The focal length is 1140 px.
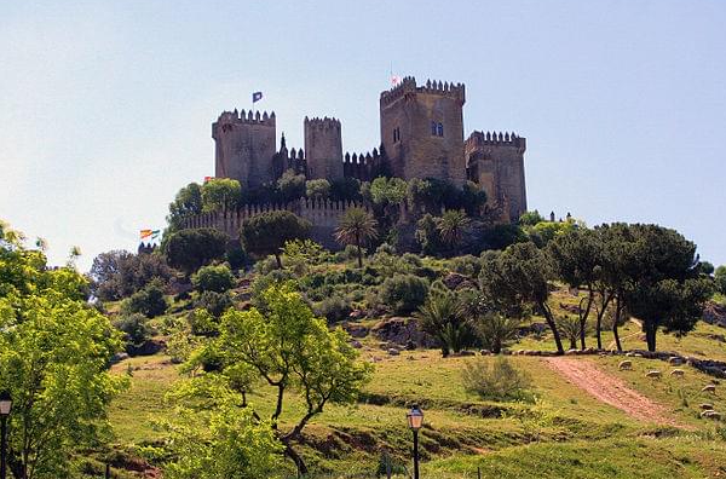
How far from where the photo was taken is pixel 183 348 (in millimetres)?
57975

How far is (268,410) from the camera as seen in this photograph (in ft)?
144

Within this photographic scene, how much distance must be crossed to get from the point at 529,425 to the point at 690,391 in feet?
49.0

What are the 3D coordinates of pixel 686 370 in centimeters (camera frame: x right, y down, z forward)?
(1673, 679, 5838)

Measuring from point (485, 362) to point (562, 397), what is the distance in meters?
5.21

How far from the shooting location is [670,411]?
5121 cm

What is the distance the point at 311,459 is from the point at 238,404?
11.0 feet

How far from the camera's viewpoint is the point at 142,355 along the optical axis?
79.9 m

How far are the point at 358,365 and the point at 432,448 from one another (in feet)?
14.9

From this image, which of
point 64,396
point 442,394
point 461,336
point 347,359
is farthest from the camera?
point 461,336

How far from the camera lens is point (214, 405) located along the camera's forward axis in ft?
112

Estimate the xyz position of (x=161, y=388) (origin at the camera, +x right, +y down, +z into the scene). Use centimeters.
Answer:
(-842, 625, 4764)

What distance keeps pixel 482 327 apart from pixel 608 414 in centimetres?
1981

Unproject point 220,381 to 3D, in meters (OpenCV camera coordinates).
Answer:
(-4.25, 4.26, 34.07)

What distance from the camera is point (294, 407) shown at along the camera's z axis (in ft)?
149

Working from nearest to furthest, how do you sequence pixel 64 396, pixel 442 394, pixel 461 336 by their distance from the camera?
pixel 64 396, pixel 442 394, pixel 461 336

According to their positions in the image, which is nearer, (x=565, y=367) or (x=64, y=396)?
(x=64, y=396)

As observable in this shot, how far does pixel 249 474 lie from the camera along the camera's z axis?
2924cm

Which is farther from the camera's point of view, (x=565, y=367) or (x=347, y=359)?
(x=565, y=367)

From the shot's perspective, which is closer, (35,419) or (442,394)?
(35,419)

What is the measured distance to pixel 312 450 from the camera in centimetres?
3829

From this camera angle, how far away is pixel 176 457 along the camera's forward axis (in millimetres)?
34525

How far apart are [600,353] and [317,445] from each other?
29.2 meters
